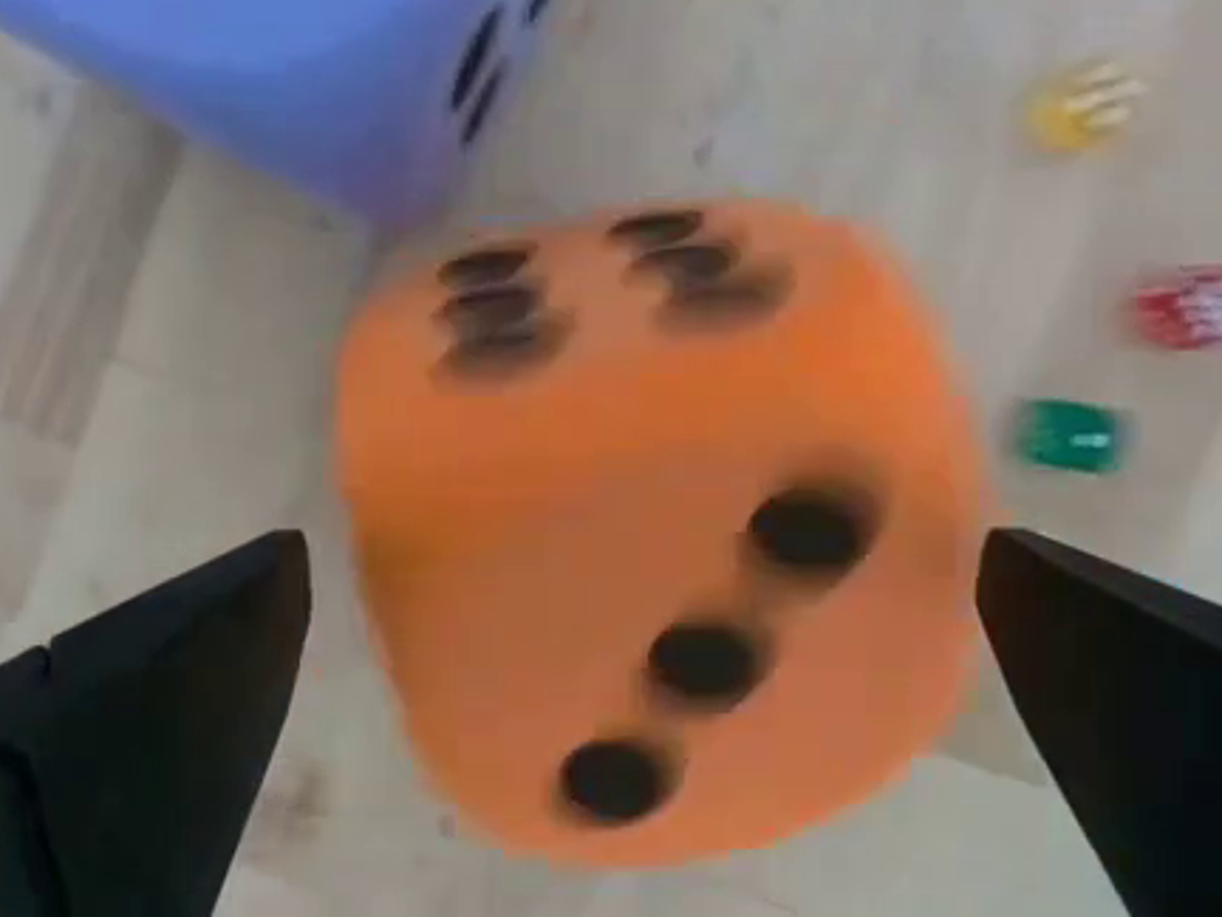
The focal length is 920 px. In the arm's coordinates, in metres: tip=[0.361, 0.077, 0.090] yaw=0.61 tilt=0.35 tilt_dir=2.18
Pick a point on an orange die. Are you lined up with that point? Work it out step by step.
Orange die: pixel (660, 527)
Spot straight below the gripper: (644, 562)
Error right in the image ≈ 0.002 m
Error up in the image ≈ 0.005 m
Image right, in the arm's axes = (cos(yaw), sin(yaw)) = (cos(0.61), sin(0.61)) = (0.820, 0.573)
Image up, in the arm's axes = (-sin(yaw), cos(yaw)) = (-0.573, 0.820)
Move = error right × image right + error up × image up = 0.002 × (0.820, 0.573) + 0.005 × (-0.573, 0.820) = (-0.001, 0.005) m
New position = tip + move = (0.361, 0.077) + (-0.001, 0.005) = (0.360, 0.082) m
Length of the move = √((-0.001)² + 0.005²) = 0.005 m
Lined up (within 0.02 m)? 0.005 < 0.02, so yes
